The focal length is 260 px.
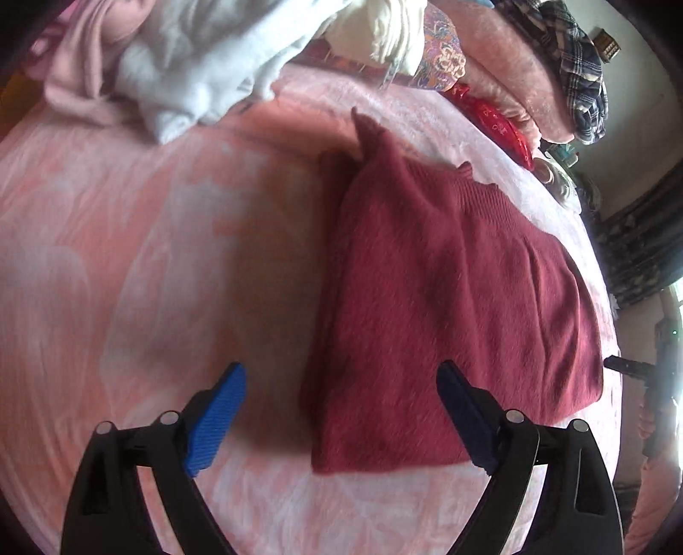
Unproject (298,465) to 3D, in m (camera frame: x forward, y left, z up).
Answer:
(0.127, 0.025, -0.102)

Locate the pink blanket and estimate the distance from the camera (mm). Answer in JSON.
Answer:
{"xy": [150, 256], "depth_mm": 141}

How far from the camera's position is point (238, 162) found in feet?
0.639

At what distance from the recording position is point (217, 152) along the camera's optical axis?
0.633 feet

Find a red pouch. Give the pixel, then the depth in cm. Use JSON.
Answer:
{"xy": [500, 124], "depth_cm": 46.5}

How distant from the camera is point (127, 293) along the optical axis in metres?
0.126

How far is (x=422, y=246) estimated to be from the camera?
161 millimetres

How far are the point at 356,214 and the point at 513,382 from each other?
0.181 meters

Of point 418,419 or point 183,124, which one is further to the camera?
point 183,124

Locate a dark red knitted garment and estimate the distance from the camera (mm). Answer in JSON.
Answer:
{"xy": [448, 299], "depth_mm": 154}

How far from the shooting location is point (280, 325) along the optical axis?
0.156 meters

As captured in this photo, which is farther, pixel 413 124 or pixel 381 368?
pixel 413 124

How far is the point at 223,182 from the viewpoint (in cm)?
18.3

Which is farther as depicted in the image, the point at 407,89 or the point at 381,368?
the point at 407,89

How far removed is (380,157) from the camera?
0.181 metres

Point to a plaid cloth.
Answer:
(576, 73)

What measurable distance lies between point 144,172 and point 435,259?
0.800 feet

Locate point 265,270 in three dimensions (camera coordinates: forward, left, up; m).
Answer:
(0.166, 0.049, 0.013)

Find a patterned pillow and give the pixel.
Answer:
[444, 56]

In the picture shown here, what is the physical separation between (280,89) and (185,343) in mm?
315

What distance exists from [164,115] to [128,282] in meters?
0.153

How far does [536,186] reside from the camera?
18.93 inches
